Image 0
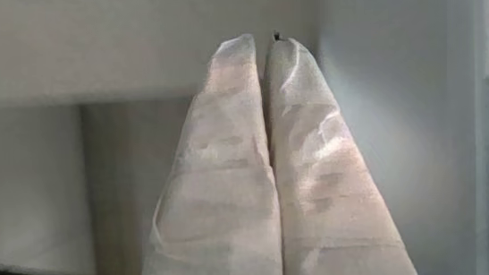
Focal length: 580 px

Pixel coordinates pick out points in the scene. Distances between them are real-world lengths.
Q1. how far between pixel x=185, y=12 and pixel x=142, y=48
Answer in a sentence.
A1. Measured in 3D, the distance from pixel x=185, y=12 to pixel x=142, y=48 is 0.043 metres.

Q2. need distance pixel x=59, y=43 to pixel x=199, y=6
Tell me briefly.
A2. The straight-line distance between pixel x=59, y=43 and pixel x=199, y=6 is 0.122 metres.

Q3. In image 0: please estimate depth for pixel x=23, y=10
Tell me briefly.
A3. Pixel x=23, y=10 is at a depth of 0.440 metres.

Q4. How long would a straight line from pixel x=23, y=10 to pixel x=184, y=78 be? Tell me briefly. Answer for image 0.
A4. distance from pixel x=23, y=10 to pixel x=184, y=78 is roughly 0.151 metres

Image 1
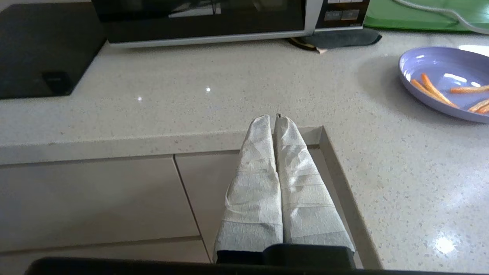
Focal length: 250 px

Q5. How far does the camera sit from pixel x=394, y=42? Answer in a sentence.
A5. From where the picture was taken, pixel x=394, y=42 is about 0.513 metres away.

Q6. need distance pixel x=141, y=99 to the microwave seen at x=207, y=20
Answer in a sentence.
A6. Going straight from pixel x=141, y=99 to the microwave seen at x=207, y=20 covers 0.178 metres.

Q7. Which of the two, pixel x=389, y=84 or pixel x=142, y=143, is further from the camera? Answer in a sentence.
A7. In terms of distance to the camera, between pixel x=389, y=84 and pixel x=142, y=143 the larger belongs to pixel x=389, y=84.

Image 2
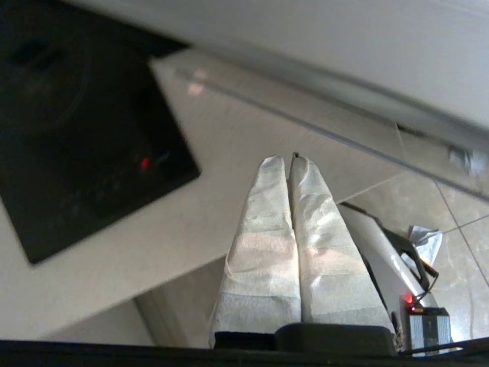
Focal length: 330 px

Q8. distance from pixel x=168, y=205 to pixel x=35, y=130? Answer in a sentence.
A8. In the real scene, pixel x=168, y=205 and pixel x=35, y=130 are separated by 0.217 metres, point to point.

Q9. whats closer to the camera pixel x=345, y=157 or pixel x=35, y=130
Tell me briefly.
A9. Depth-wise, of pixel x=345, y=157 and pixel x=35, y=130, the nearer is pixel x=345, y=157.

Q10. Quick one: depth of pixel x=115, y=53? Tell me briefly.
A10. Pixel x=115, y=53 lies at roughly 0.408 metres from the camera.

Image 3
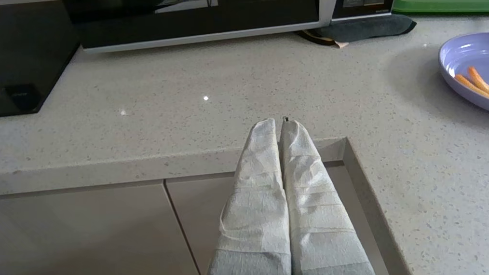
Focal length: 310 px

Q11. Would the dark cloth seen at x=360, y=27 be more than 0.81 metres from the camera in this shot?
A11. No.

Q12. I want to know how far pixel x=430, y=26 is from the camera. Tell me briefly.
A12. The distance between the lens and pixel x=430, y=26 is 0.525 metres.

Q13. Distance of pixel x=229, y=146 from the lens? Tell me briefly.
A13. The camera depth at pixel x=229, y=146 is 0.346 metres.

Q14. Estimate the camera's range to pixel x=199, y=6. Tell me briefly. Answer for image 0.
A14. Pixel x=199, y=6 is at a depth of 0.390 metres.

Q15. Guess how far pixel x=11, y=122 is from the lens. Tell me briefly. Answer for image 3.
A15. Pixel x=11, y=122 sits 0.402 metres from the camera.

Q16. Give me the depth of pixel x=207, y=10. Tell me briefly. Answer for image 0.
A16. Pixel x=207, y=10 sits 0.389 metres from the camera.

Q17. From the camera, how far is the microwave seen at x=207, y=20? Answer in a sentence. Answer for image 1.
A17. Measured from the camera, the microwave seen at x=207, y=20 is 0.435 metres away.

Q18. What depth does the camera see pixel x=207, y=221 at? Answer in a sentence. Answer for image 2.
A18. Seen from the camera, pixel x=207, y=221 lies at a depth of 0.391 metres.

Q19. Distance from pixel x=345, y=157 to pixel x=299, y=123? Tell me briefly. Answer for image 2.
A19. The distance of pixel x=299, y=123 from pixel x=345, y=157 is about 0.062 metres.

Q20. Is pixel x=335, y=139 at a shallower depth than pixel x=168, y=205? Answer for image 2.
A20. Yes.

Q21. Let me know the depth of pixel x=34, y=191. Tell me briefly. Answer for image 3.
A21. The range from the camera to pixel x=34, y=191 is 0.342 metres.

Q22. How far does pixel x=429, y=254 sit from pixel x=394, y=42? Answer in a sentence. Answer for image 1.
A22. The direct distance between pixel x=394, y=42 and pixel x=429, y=254 works out to 0.437 metres.

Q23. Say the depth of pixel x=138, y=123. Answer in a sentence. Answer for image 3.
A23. The estimated depth of pixel x=138, y=123 from the camera is 0.386 metres.

